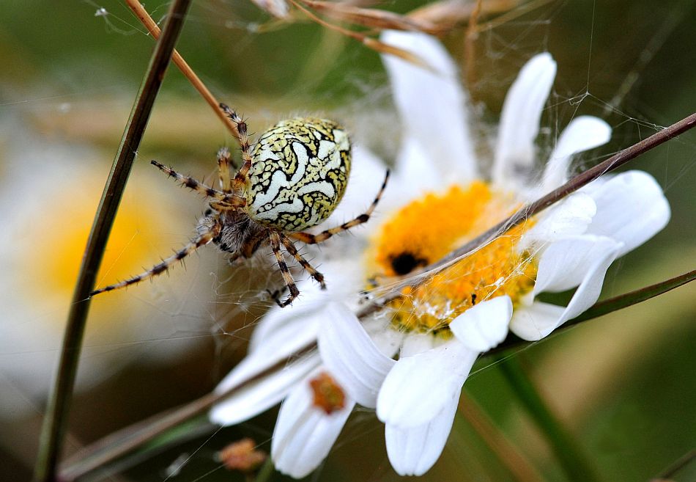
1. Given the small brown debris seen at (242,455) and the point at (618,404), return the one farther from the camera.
It's the point at (618,404).
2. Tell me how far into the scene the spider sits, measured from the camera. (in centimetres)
Close to 8.0 cm.
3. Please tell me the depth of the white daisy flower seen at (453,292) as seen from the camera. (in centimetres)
Close to 7.8 cm.
